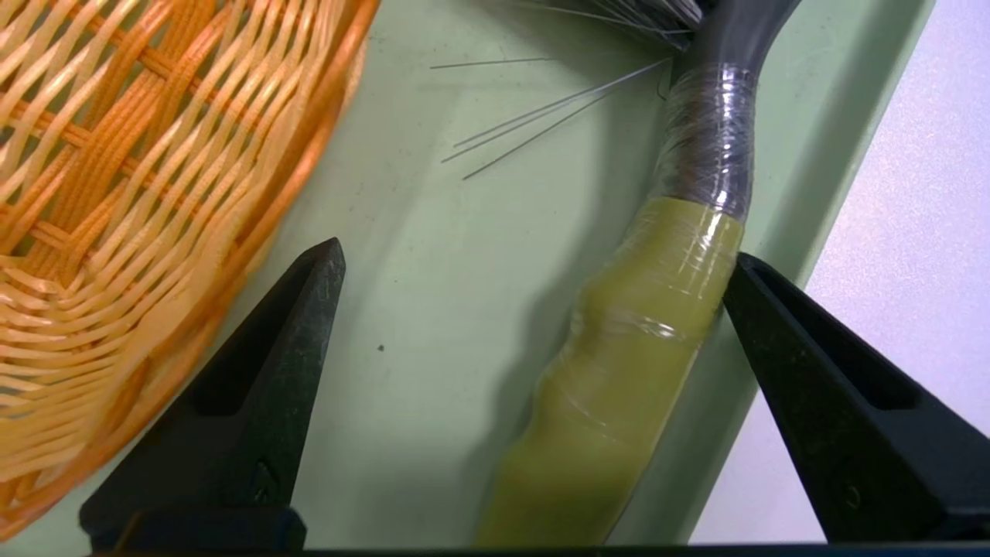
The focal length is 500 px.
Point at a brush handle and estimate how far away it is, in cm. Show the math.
Location: (619, 363)
Endpoints: (608, 260), (719, 309)
Span in pixels = sqrt((719 - 608)^2 + (309 - 260)^2) = 121 px
Actual span: about 2.4 cm
Depth = focal length * actual span / span in pixels = 500 * 2.4 / 121 = 9.9 cm
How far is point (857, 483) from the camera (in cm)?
7.6
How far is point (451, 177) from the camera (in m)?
0.126
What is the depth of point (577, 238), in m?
0.127
